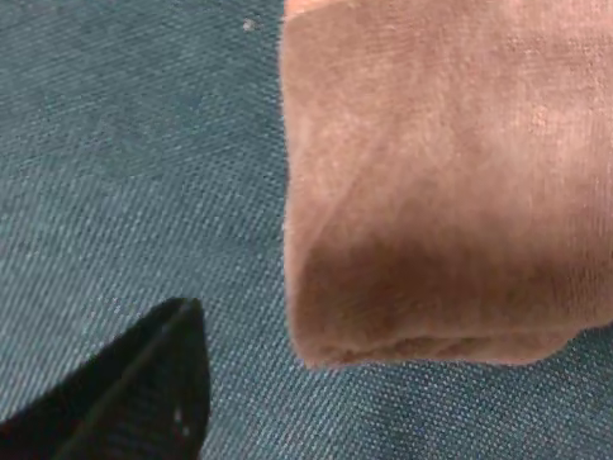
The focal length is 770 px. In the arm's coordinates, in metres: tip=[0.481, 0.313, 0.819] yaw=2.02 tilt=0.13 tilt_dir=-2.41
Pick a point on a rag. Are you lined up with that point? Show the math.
Rag: pixel (495, 131)
Spot straight below the gripper: (435, 263)
Gap right in the picture ≈ 0.012 m
Gap up in the picture ≈ 0.025 m
Picture right, in the arm's axes = (cos(yaw), sin(yaw)) = (cos(2.02), sin(2.02)) = (-0.434, 0.901)
Picture up, in the arm's axes = (-sin(yaw), cos(yaw)) = (-0.901, -0.434)
Move = gap right * picture right + gap up * picture up = 0.012 * (-0.434, 0.901) + 0.025 * (-0.901, -0.434) = (-0.028, 0.000) m
Target = tip + move = (0.481, 0.313) + (-0.028, 0.000) = (0.453, 0.313) m
Distance to move = sqrt((-0.028)^2 + 0.000^2) = 0.028 m
Lined up (within 0.02 m)? 0.028 >= 0.02, so no
